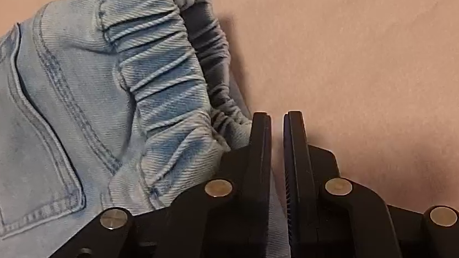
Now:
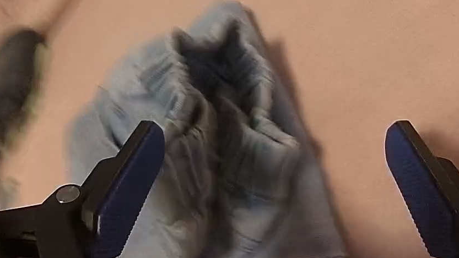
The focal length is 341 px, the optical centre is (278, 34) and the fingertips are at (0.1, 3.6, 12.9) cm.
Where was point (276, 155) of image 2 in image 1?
[240, 139]
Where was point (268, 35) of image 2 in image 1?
[216, 12]
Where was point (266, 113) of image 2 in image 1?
[228, 92]
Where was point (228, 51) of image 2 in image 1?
[188, 17]
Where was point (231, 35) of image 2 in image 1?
[196, 1]
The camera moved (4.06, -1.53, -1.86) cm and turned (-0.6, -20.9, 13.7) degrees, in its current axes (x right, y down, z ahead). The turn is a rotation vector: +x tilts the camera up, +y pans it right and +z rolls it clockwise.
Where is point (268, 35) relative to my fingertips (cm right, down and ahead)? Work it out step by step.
Match in image 1: (216, 12)
Lens distortion: small
Without the rotation = (216, 12) rotated by (0.6, 20.9, -13.7) degrees = (337, 9)
Parallax in x = 337 - 268 = 69 px
Pixels from centre = 337 - 278 = 59 px
Depth = (focal length * move right - pixels from centre * move ahead) / parallax = (341 * 4.06 - 59 * (-1.86)) / 69 = (1384.46 - (-109.74)) / 69 = 1494.2 / 69 = 21.7 cm
Right of the camera = (x - centre x) * depth / focal length = (268 - 278) * 21.7 / 341 = -0.6 cm
Down from the camera = (y - centre y) * depth / focal length = (35 - 34) * 21.7 / 341 = 0.1 cm
Offset = (right, down, depth) - fingertips = (-0.6, 0.1, 21.7) - (0.1, 3.6, 12.9) = (-0.7, -3.5, 8.8) cm
If I closed now, would that point be between the fingertips? no
